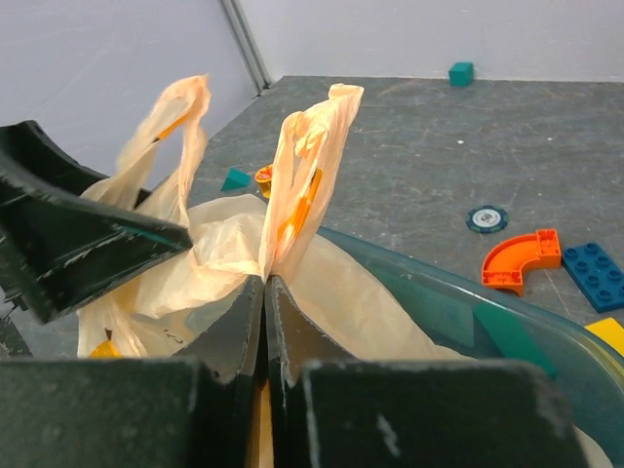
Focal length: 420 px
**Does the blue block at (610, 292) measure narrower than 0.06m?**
Yes.

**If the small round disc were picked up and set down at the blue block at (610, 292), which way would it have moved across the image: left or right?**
Right.

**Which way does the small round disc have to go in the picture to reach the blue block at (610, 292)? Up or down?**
Down.

